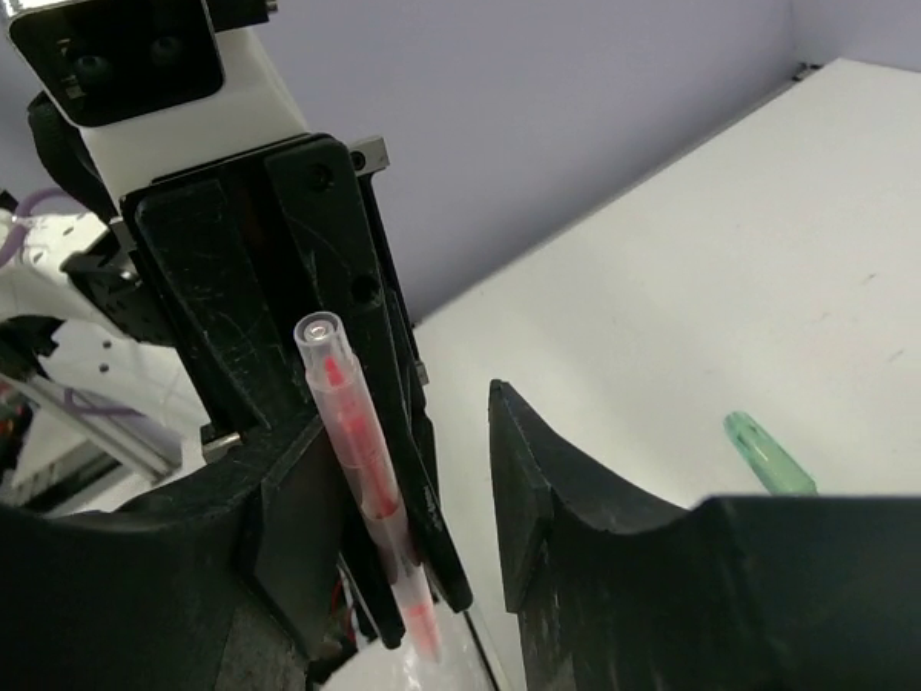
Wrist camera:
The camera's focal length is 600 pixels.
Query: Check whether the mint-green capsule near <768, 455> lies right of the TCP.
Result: yes
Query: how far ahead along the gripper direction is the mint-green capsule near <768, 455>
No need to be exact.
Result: about 13 centimetres
